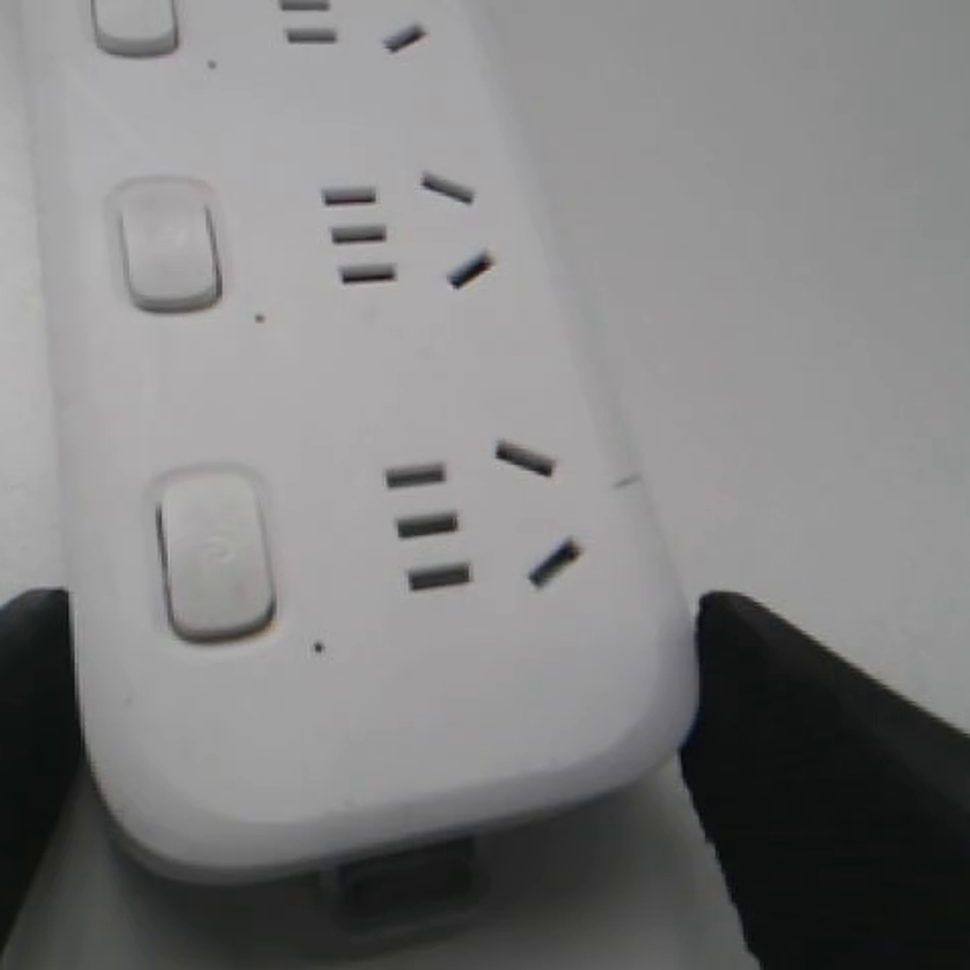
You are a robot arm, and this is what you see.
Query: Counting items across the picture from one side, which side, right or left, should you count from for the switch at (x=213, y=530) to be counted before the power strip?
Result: left
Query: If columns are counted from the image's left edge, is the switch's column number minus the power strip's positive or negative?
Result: negative
